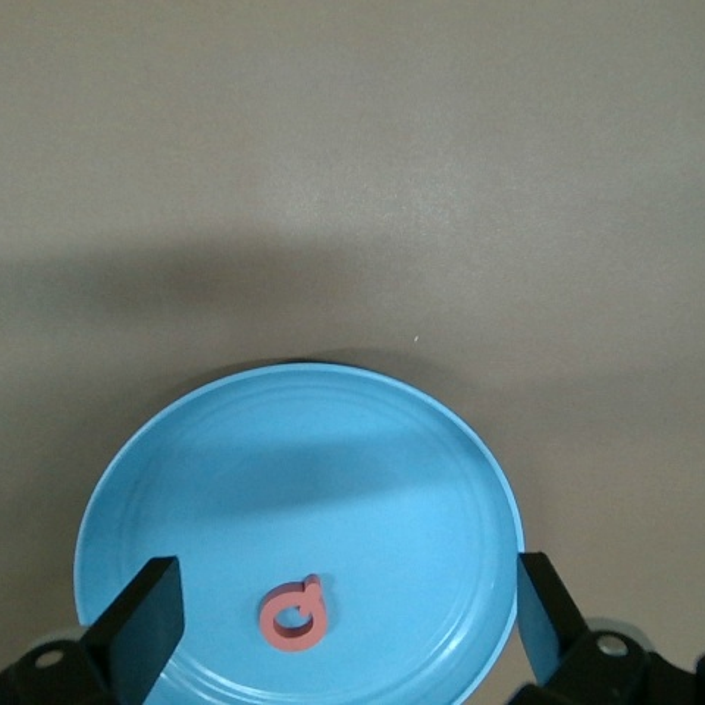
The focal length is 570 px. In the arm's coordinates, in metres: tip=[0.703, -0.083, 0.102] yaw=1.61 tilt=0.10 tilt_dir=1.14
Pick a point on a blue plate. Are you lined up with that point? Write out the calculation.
Blue plate: pixel (285, 473)
Going straight down, the gripper lands at: (342, 450)
Offset right in the picture ≈ -0.026 m
Offset up in the picture ≈ -0.010 m
Picture right, in the arm's axes = (cos(yaw), sin(yaw)) = (cos(1.61), sin(1.61)) = (-0.039, 0.999)
Picture up, in the arm's axes = (-sin(yaw), cos(yaw)) = (-0.999, -0.039)
Move = offset right × picture right + offset up × picture up = -0.026 × (-0.039, 0.999) + (-0.010) × (-0.999, -0.039) = (0.011, -0.026) m
New position = tip + move = (0.703, -0.083) + (0.011, -0.026) = (0.714, -0.109) m
Length of the move = √(0.011² + (-0.026)²) = 0.028 m
Lined up (within 0.02 m)? 0.028 ≥ 0.02, so no
